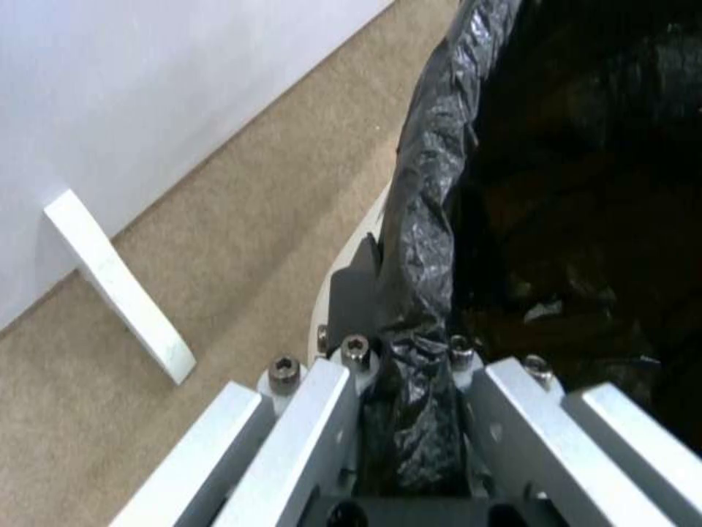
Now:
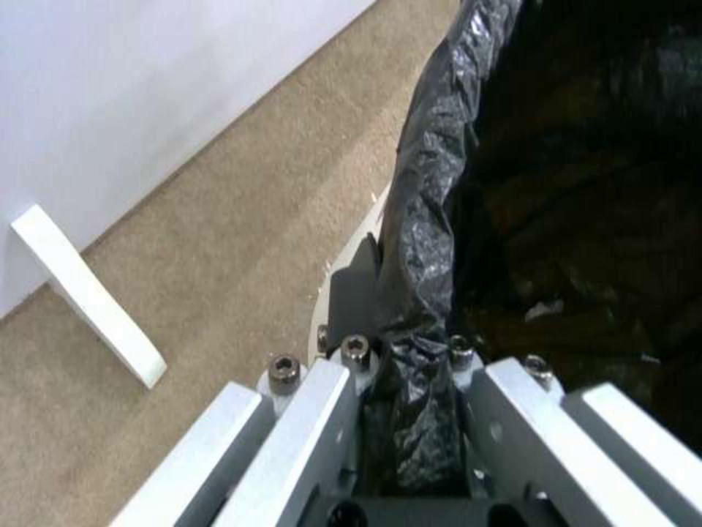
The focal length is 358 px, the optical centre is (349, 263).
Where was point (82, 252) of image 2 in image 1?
[112, 239]
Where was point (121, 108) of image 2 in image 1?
[156, 91]
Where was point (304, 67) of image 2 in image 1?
[337, 54]
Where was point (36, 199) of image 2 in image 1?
[67, 184]
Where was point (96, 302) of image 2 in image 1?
[127, 293]
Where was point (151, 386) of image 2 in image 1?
[179, 381]
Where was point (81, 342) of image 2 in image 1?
[110, 332]
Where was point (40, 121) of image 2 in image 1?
[76, 103]
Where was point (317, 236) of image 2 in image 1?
[350, 231]
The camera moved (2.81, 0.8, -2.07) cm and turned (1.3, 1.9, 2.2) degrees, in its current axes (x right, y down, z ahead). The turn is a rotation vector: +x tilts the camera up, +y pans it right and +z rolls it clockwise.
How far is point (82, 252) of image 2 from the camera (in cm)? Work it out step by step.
Match in image 1: (112, 239)
Lens distortion: small
Without the rotation = (112, 239) rotated by (-1.3, -1.9, -2.2) degrees = (94, 256)
Parallax in x = 94 - 82 = 12 px
Pixels from centre = 94 - 349 = -255 px
Depth = (focal length * move right - pixels from centre * move ahead) / parallax = (358 * 2.81 - (-255) * (-2.07)) / 12 = (1005.98 - 527.85) / 12 = 478.13 / 12 = 39.8 cm
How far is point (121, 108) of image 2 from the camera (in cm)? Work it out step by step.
Match in image 1: (156, 91)
Lens distortion: small, but non-square pixels can throw off triangulation
Depth by eye ≈ 32.6 cm
